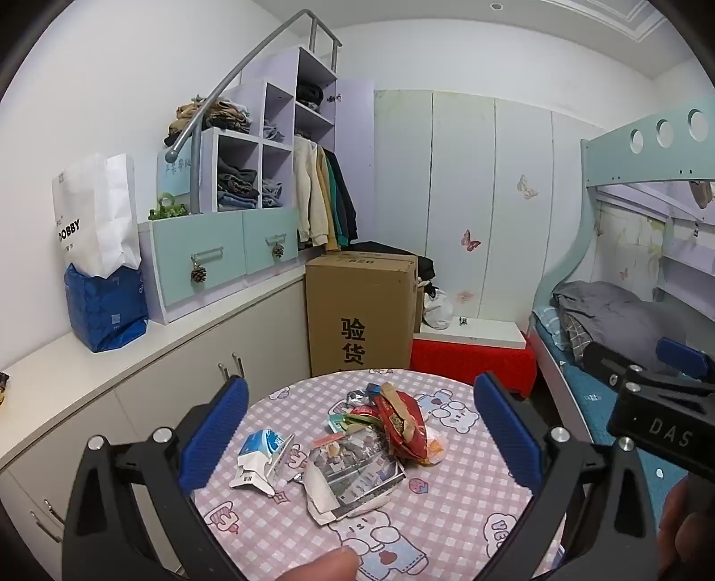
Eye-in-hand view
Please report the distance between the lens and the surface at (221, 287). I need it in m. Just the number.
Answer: 0.86
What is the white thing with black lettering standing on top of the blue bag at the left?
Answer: It is a white shopping bag.
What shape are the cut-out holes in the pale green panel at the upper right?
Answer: They are round.
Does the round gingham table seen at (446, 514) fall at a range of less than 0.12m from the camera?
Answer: no
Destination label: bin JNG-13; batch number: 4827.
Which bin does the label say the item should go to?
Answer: The item should go to bin JNG-13.
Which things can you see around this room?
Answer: A table, cabinets, shopping bags, hanging clothes, a bed and crumpled packaging.
